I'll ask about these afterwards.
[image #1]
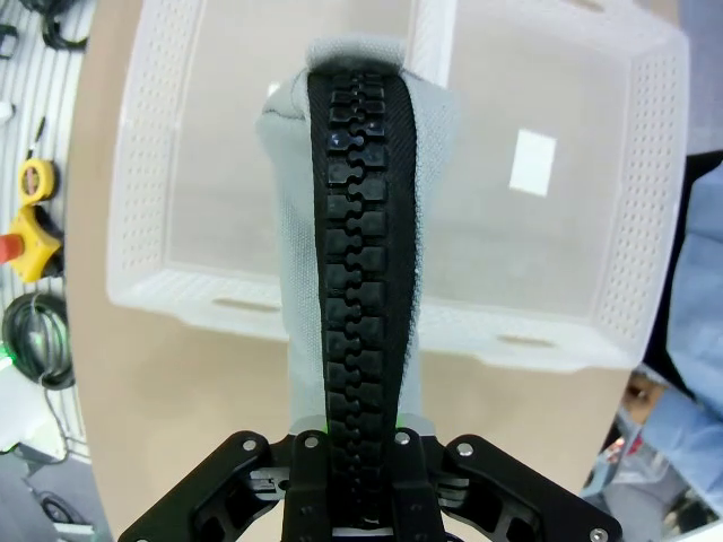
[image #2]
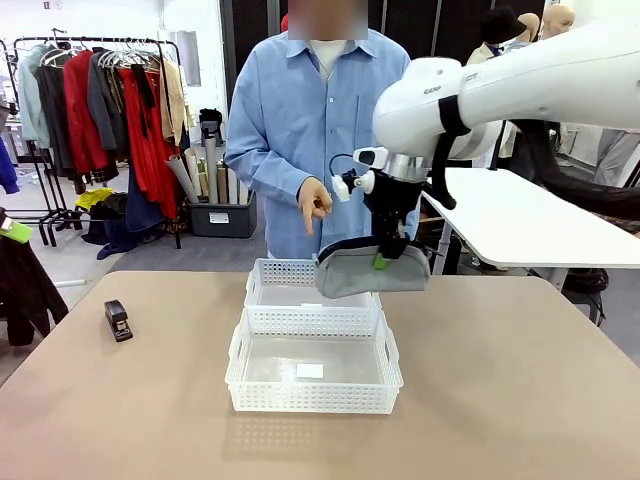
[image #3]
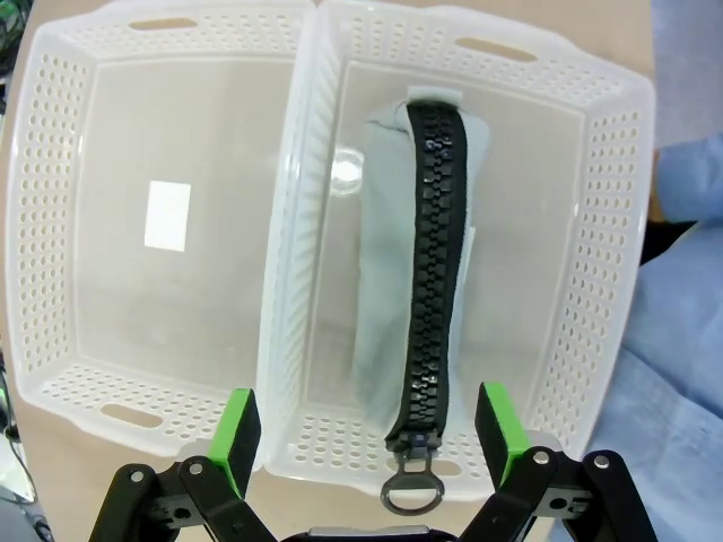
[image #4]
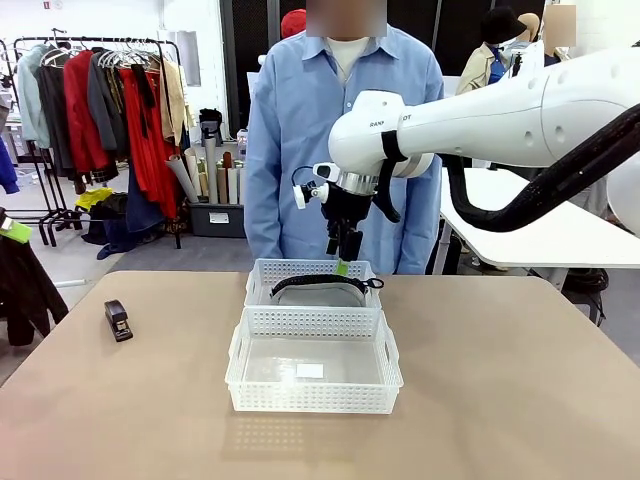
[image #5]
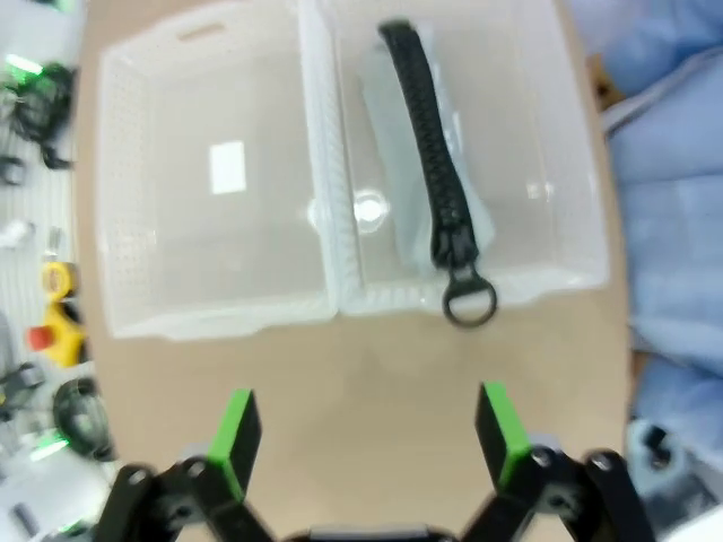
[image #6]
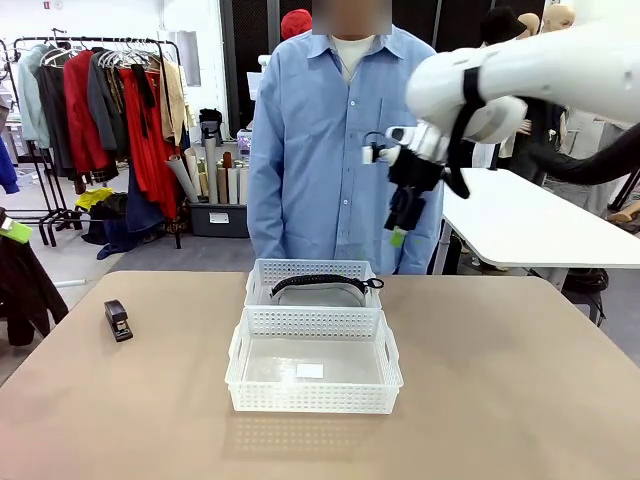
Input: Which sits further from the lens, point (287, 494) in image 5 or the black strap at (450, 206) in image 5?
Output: Point (287, 494) in image 5 is farther.
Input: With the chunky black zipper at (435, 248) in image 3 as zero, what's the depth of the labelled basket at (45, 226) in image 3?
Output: The labelled basket at (45, 226) in image 3 is 62 mm farther back.
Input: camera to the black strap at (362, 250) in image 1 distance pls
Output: Close to 88 mm.
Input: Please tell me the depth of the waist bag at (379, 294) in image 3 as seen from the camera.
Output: 285 mm from the camera.
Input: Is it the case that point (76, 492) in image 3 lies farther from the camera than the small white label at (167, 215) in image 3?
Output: Yes
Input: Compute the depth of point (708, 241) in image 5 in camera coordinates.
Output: Depth: 284 mm.
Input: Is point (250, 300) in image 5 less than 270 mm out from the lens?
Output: No
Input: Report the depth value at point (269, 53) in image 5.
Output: It's 370 mm away.
